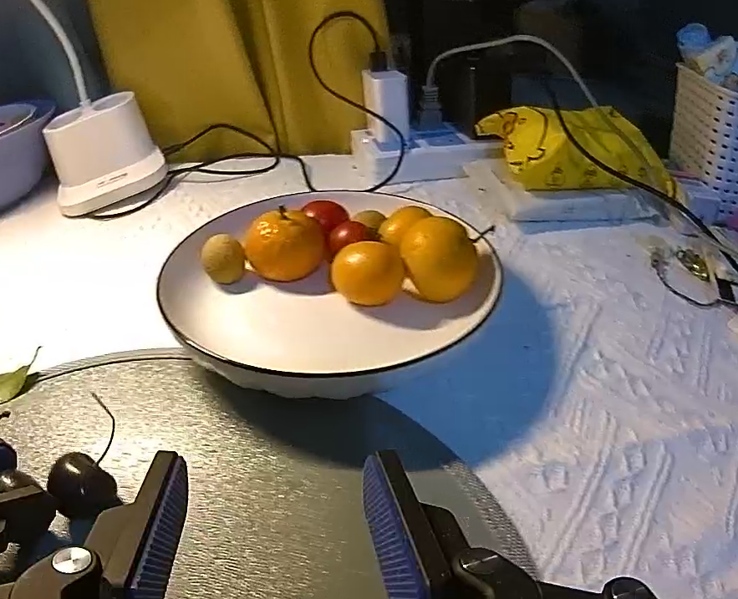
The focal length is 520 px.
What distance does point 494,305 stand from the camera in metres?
0.231

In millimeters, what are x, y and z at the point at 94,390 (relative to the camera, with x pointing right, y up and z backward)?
(-135, -45, -225)

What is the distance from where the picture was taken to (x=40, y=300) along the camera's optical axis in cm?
28.7

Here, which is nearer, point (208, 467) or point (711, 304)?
point (208, 467)

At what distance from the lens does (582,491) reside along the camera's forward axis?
0.187 metres

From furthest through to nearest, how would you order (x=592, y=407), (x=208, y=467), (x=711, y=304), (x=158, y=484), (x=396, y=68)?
1. (x=396, y=68)
2. (x=711, y=304)
3. (x=592, y=407)
4. (x=208, y=467)
5. (x=158, y=484)

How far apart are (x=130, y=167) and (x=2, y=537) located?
1.216 ft

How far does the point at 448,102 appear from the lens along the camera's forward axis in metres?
0.432

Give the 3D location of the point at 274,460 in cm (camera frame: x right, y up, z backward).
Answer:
(-3.7, -6.5, -19.8)

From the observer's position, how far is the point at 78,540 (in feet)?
0.520

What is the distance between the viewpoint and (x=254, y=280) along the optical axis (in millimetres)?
291

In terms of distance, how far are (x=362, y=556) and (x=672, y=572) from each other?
4.89 inches

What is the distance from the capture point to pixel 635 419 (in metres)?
0.216

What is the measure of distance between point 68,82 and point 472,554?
1.604 ft

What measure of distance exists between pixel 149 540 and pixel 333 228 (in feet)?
0.797

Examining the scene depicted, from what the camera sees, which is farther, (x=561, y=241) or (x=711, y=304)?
(x=561, y=241)

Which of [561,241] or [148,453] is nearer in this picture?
[148,453]

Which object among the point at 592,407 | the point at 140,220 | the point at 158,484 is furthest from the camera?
the point at 140,220

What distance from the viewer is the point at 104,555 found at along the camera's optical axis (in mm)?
72

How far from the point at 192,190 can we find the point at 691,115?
17.44 inches

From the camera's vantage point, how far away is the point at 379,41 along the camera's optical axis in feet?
1.301

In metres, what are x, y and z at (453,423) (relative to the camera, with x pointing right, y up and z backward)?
(0.038, -0.053, -0.218)

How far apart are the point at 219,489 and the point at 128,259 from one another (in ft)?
0.677
